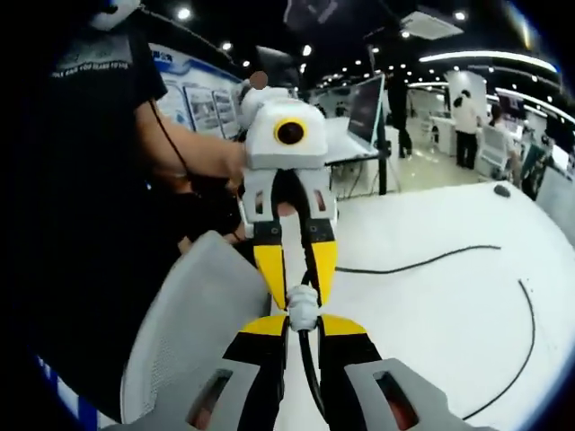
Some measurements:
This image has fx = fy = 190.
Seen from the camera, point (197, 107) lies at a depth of 1.84 m.
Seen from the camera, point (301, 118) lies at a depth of 0.14 m.
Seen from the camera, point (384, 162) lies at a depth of 0.66 m.
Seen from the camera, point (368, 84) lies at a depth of 0.47 m.
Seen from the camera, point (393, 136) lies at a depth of 1.68 m.
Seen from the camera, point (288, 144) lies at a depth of 0.15 m.
